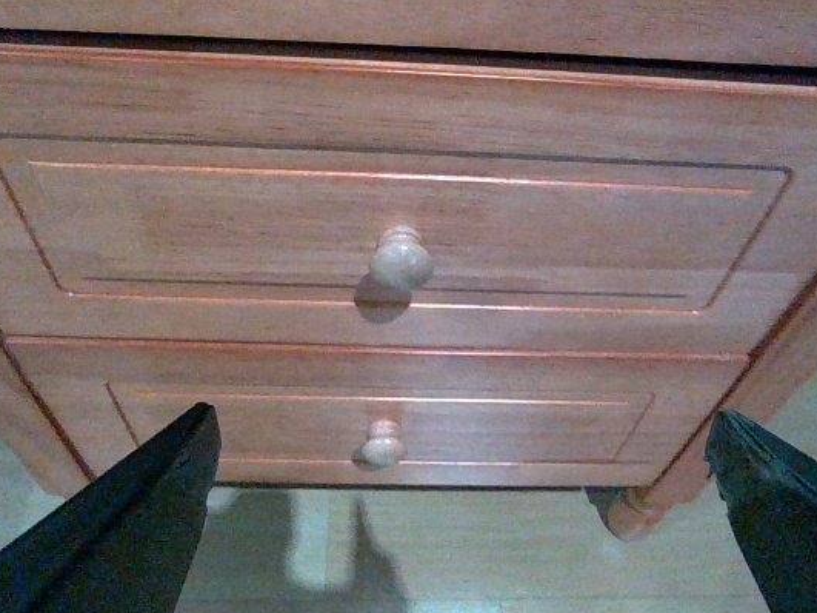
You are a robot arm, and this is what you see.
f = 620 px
TCP to the round wooden knob at column 402, row 265 along tool axis:
5 inches.
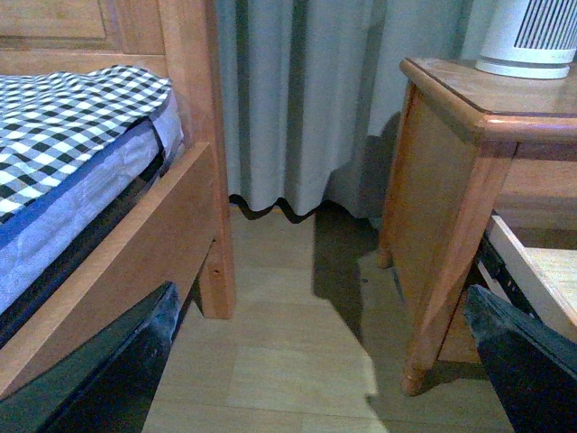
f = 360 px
TCP to the checked cover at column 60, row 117 along tool axis:
10 inches.
